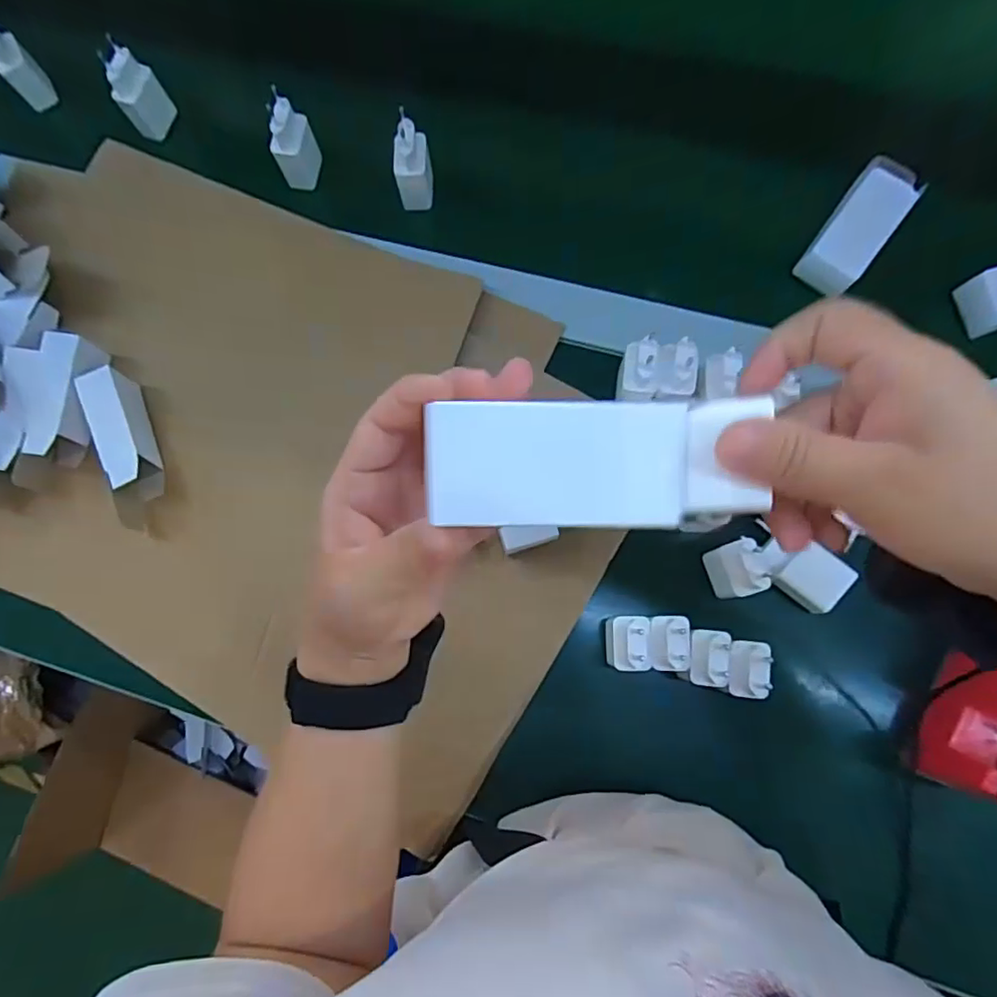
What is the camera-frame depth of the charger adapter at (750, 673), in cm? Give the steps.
Edges: (750, 641), (750, 699)
Real size parallel to the image plane ≈ 4.1 cm
Size in the image = 699 - 641 = 58 px
Focal length ≈ 590 px
Depth = focal length · real size / size in the image = 590 · 4.1 / 58 = 41.7 cm
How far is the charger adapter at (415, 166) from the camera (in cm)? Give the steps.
Edges: (401, 107), (413, 212)
Real size parallel to the image plane ≈ 9.2 cm
Size in the image = √((413 - 401)² + (212 - 107)²) = 106 px
Depth = focal length · real size / size in the image = 590 · 9.2 / 106 = 51.2 cm
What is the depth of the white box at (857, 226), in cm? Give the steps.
Edges: (904, 167), (814, 290)
Real size parallel to the image plane ≈ 12.6 cm
Size in the image = √((904 - 814)² + (290 - 167)²) = 152 px
Depth = focal length · real size / size in the image = 590 · 12.6 / 152 = 48.9 cm
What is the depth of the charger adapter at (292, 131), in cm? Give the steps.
Edges: (272, 86), (315, 188)
Real size parallel to the image plane ≈ 10.0 cm
Size in the image = √((315 - 272)² + (188 - 86)²) = 111 px
Depth = focal length · real size / size in the image = 590 · 10.0 / 111 = 53.2 cm
